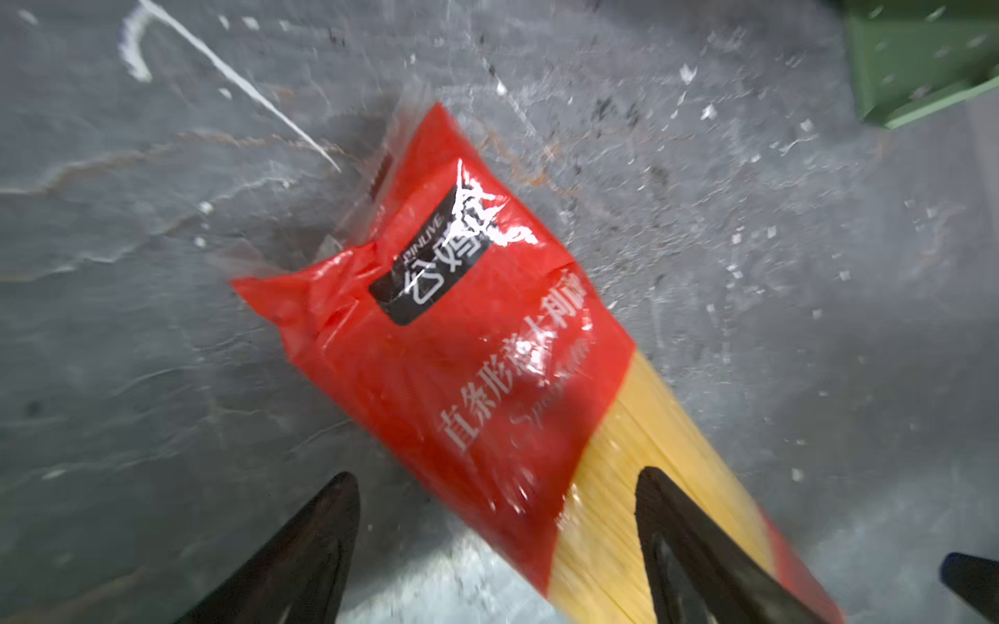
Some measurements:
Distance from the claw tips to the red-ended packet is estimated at 4 centimetres.
